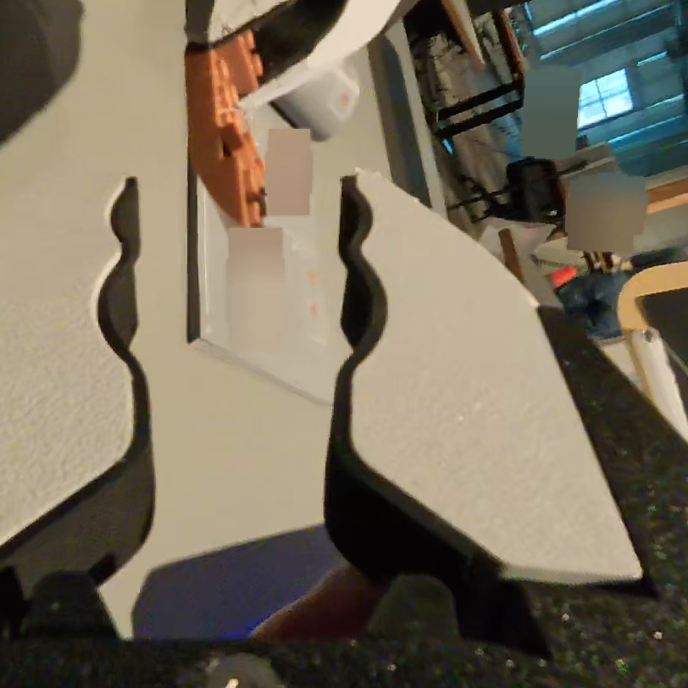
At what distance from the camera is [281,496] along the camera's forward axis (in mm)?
325

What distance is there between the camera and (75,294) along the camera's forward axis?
89mm

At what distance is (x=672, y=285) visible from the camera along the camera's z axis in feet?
2.228

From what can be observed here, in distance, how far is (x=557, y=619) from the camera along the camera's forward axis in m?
0.067

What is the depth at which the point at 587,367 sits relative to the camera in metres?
0.091

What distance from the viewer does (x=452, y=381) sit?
0.086 m

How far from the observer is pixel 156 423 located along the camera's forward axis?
0.253 meters
